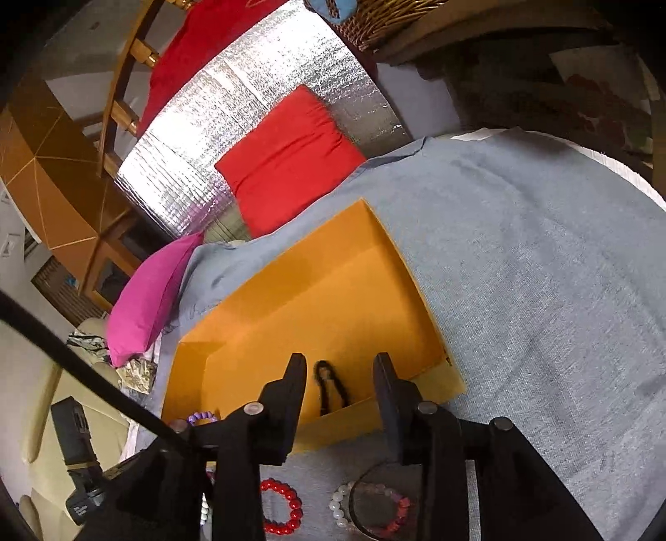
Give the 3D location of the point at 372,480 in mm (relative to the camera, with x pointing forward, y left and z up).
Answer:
(143, -24, -130)

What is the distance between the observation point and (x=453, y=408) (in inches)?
5.82

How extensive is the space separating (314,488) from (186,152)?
1.01 meters

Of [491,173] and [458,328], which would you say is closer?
[458,328]

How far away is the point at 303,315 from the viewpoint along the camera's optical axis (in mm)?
295

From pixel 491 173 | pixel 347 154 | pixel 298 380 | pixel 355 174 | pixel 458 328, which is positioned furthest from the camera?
pixel 347 154

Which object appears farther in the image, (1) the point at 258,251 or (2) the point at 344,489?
(1) the point at 258,251

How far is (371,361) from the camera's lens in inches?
8.11

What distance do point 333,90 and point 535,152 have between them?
0.66 metres

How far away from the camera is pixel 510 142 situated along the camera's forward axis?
0.892 ft

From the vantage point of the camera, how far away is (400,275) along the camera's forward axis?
241 millimetres

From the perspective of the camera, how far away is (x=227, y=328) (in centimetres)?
35.3

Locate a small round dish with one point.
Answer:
[377,504]

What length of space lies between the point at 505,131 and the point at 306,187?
1.652ft

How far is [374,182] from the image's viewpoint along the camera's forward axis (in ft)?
1.48

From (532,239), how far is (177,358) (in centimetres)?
48.3

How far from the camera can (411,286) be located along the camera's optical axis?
22.6 cm

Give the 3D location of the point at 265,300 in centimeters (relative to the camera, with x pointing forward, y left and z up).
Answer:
(32.2, 9.3, -0.9)
